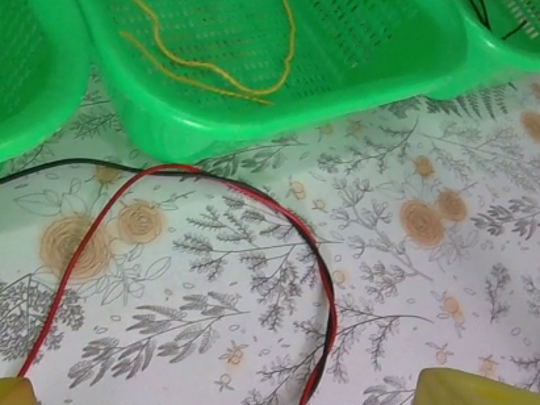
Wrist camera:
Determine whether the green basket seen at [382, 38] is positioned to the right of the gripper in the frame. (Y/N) Y
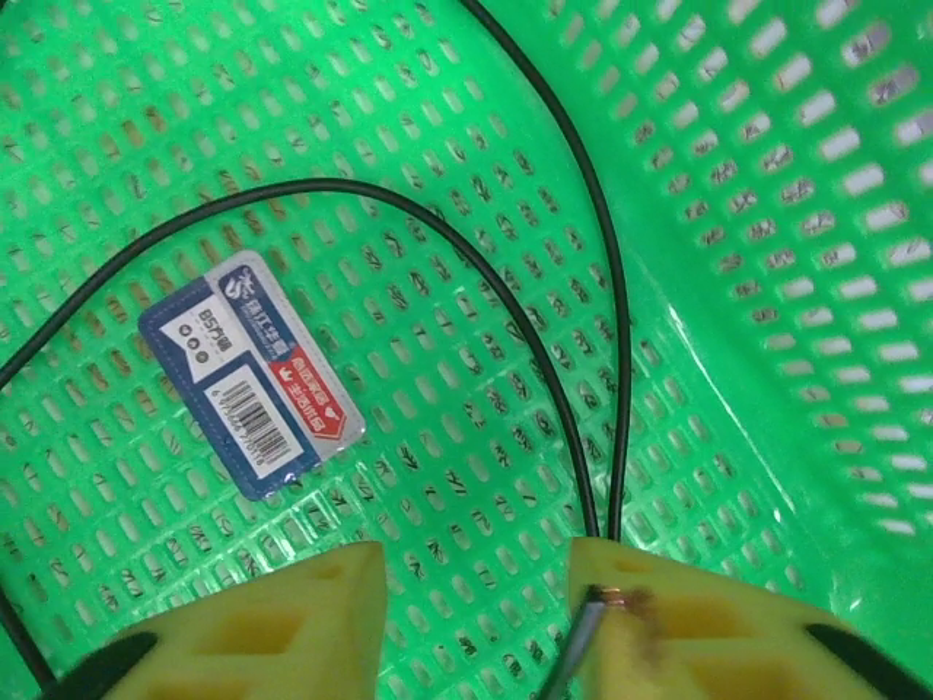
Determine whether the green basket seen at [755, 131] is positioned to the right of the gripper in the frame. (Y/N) Y
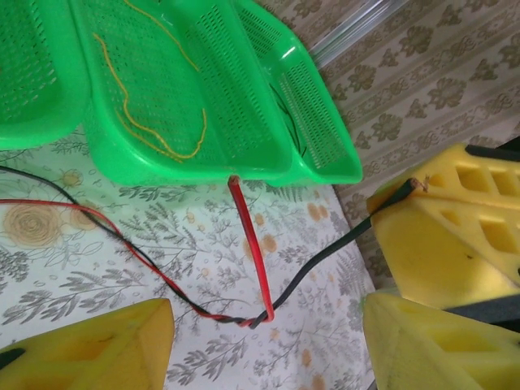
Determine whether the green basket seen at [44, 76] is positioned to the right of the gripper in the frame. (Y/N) N
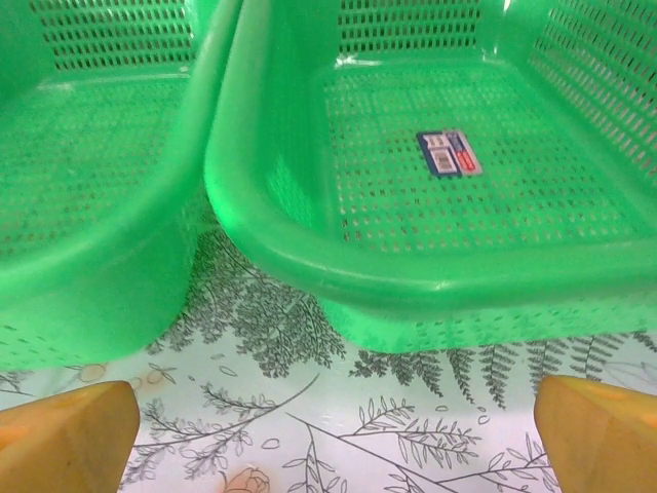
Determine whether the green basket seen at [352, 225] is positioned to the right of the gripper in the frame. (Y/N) Y
